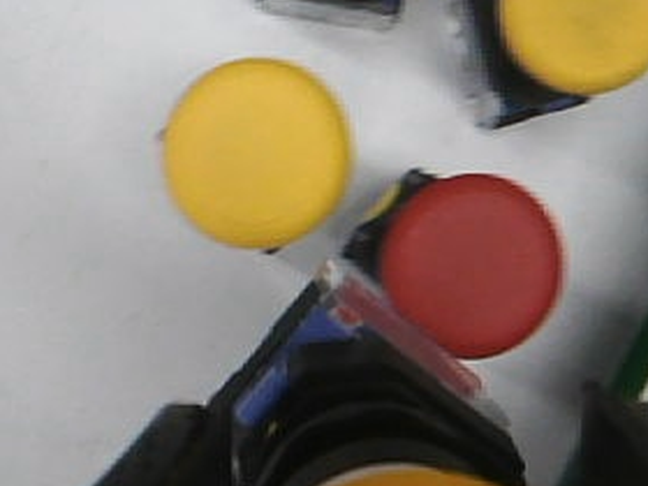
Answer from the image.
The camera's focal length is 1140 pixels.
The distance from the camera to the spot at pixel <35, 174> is thirty centimetres.
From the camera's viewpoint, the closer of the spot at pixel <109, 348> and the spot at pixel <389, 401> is the spot at pixel <389, 401>.
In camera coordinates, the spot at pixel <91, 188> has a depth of thirty centimetres.
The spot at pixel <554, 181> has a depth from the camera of thirty-one centimetres.
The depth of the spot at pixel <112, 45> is thirty centimetres.
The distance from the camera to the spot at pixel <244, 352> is thirty-one centimetres.
